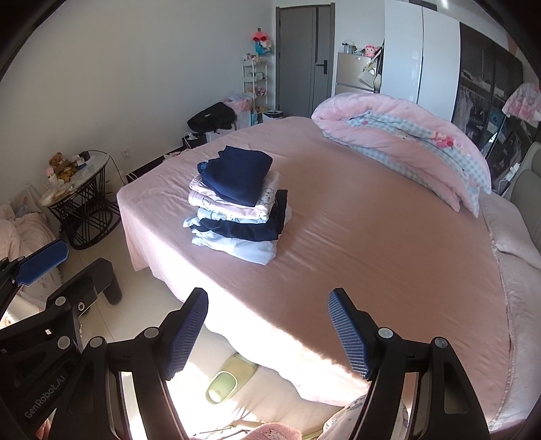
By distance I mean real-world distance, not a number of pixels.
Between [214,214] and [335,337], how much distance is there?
348mm

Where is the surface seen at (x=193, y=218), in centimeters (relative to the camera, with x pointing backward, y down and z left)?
(-47.4, -3.9, 18.4)

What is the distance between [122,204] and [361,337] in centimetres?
83.7

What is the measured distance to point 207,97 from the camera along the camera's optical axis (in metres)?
1.903

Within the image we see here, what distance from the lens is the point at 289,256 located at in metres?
0.477

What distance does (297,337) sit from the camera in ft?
1.115

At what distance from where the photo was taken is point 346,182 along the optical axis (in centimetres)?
73.3

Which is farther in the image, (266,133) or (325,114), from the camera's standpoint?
(266,133)

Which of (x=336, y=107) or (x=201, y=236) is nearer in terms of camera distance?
(x=201, y=236)

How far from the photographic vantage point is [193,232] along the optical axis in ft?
1.605

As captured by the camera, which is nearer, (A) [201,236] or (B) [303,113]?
(A) [201,236]

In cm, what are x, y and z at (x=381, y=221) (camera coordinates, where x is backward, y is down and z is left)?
(-57.4, -4.2, -34.0)

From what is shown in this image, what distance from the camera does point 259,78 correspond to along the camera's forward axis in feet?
6.966

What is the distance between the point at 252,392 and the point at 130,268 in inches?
36.57

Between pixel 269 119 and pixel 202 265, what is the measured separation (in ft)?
7.701

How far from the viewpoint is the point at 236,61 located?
1867mm

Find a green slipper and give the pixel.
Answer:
(221,386)

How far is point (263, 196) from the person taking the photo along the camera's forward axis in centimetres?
40.7
